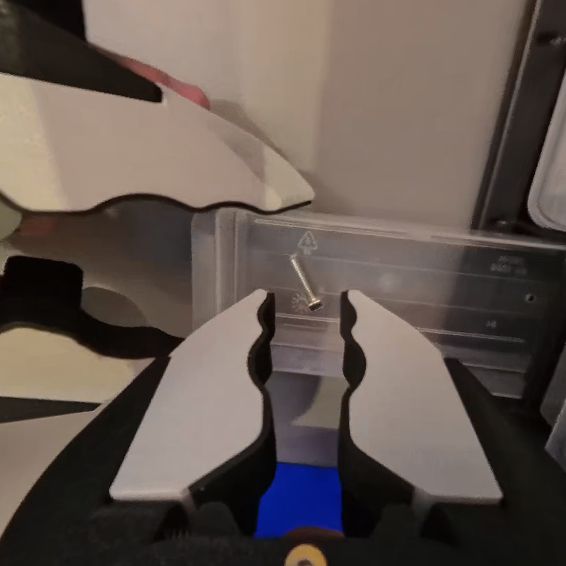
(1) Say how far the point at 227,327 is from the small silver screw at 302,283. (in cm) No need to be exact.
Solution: That's roughly 5 cm.
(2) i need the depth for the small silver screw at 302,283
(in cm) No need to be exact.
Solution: The camera is 15 cm from the small silver screw at 302,283.
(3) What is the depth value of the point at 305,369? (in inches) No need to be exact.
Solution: The point at 305,369 sits about 5 in away.
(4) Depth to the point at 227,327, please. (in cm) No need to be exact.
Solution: 10 cm from the camera.
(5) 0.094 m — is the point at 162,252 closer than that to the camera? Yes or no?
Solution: no
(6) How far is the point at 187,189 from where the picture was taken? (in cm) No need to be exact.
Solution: Roughly 10 cm.
